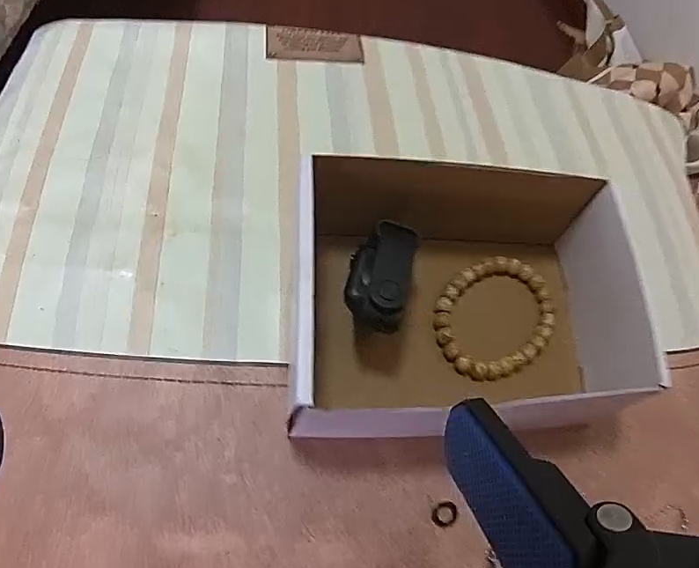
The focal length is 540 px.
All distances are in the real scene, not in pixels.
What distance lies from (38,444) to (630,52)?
107.9cm

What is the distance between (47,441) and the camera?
232 mm

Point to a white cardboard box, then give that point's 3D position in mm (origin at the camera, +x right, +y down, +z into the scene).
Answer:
[621, 263], at (151, -8, 269)

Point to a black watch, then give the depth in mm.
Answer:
[380,277], 246 mm

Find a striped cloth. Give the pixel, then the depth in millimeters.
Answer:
(147, 174), 311 millimeters

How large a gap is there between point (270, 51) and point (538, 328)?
271mm

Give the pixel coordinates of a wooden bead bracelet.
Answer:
[495, 320]

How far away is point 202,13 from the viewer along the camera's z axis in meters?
1.044

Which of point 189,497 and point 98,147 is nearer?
point 189,497

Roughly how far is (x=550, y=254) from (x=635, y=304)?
0.086m

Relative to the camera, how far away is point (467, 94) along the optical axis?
392 millimetres

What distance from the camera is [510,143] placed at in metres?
0.376

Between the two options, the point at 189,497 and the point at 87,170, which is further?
the point at 87,170

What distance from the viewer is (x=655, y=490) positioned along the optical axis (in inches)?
11.01

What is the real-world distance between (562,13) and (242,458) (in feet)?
4.886

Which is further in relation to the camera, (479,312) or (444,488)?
(479,312)

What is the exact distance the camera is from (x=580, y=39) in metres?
0.886

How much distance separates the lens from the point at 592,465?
28.1 cm

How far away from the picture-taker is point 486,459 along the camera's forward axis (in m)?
0.099

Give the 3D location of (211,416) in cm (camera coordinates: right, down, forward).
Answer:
(-6.6, 6.6, 25.7)

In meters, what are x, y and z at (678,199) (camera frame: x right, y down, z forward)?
(0.282, -0.062, 0.390)
